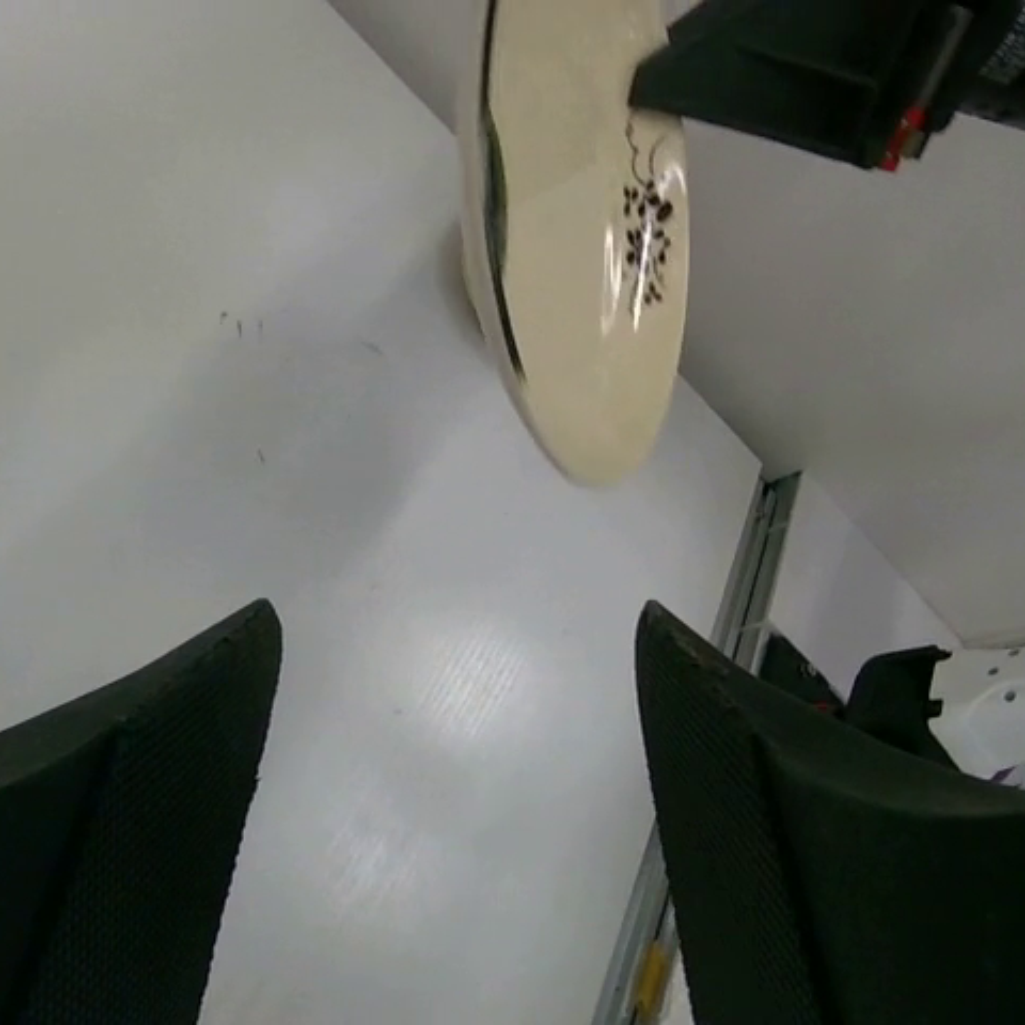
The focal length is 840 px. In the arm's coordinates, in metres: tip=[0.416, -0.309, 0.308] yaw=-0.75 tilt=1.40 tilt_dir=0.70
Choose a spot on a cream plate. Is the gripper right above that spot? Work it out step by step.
Cream plate: pixel (577, 193)
Where the gripper would land: (92, 811)
Offset right in the picture ≈ 0.045 m
Offset up in the picture ≈ 0.145 m
Picture right, in the arm's axes = (cos(yaw), sin(yaw)) = (cos(-0.75), sin(-0.75)) = (0.732, -0.682)
Picture up, in the arm's axes = (-sin(yaw), cos(yaw)) = (0.682, 0.732)
Move = offset right * picture right + offset up * picture up = 0.045 * (0.732, -0.682) + 0.145 * (0.682, 0.732) = (0.132, 0.075) m
Target = tip + move = (0.416, -0.309) + (0.132, 0.075) = (0.548, -0.234) m
Length of the move = sqrt(0.132^2 + 0.075^2) = 0.152 m
Lined up (within 0.02 m)? 0.152 >= 0.02, so no
